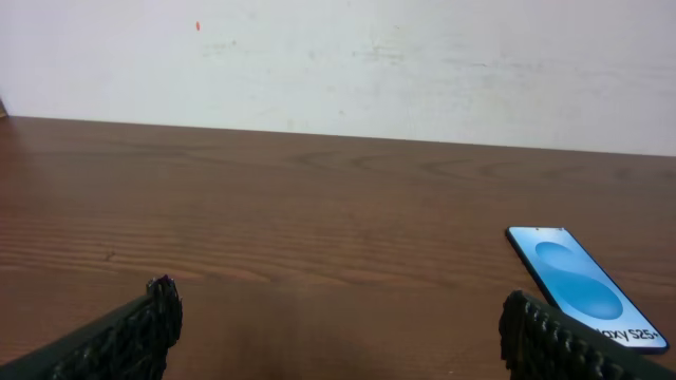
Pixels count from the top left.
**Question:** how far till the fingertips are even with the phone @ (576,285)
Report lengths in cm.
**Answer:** The phone @ (576,285): 17.5 centimetres.

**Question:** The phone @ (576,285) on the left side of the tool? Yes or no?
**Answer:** No

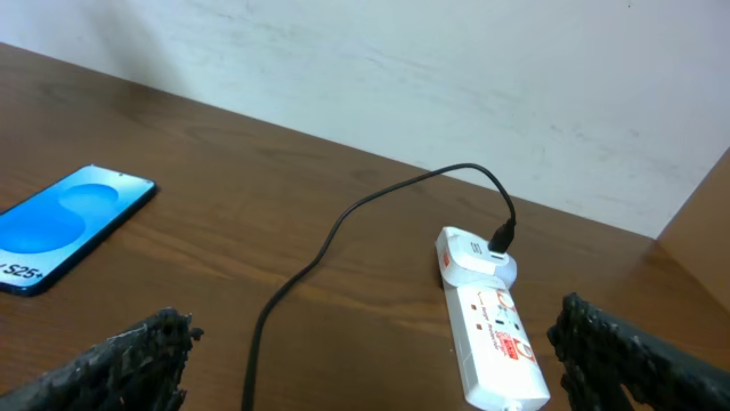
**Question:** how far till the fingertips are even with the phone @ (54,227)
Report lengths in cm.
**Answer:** The phone @ (54,227): 18.2 centimetres.

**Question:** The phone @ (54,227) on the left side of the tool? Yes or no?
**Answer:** Yes

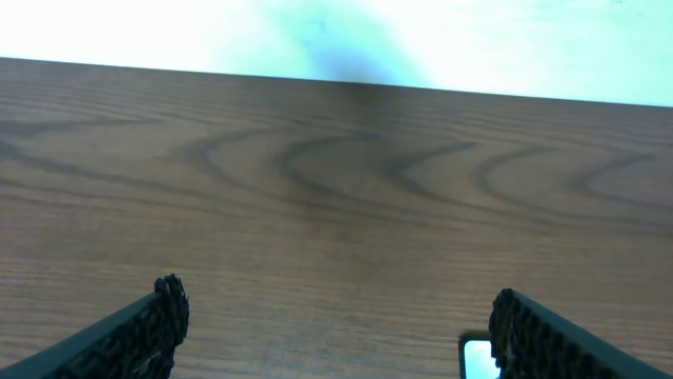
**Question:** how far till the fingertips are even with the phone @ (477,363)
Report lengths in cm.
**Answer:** The phone @ (477,363): 11.9 centimetres.

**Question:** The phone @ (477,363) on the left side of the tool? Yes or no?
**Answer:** No

